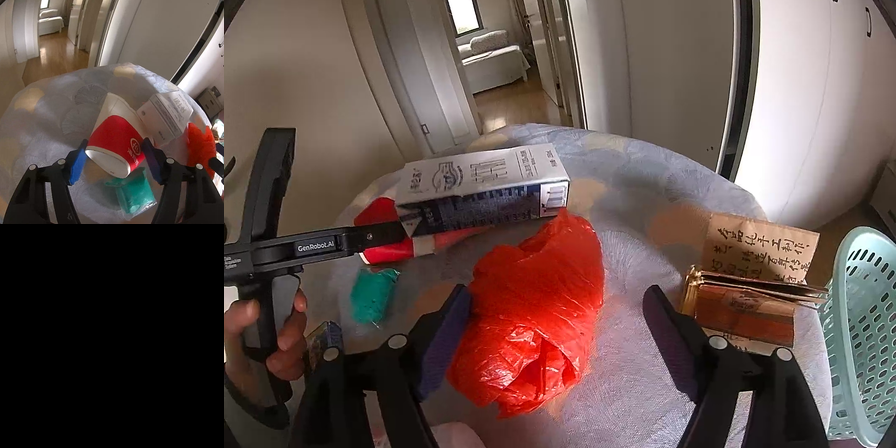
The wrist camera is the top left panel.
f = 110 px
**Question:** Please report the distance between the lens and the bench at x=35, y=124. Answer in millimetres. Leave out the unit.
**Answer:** 116

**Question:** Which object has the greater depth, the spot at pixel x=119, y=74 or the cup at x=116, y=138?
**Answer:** spot at pixel x=119, y=74

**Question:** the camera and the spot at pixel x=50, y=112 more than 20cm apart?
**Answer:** no

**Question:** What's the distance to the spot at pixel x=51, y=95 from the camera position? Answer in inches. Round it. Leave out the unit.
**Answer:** 6

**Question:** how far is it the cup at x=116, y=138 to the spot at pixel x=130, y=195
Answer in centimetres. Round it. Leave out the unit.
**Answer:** 7

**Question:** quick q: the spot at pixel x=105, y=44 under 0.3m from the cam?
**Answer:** no

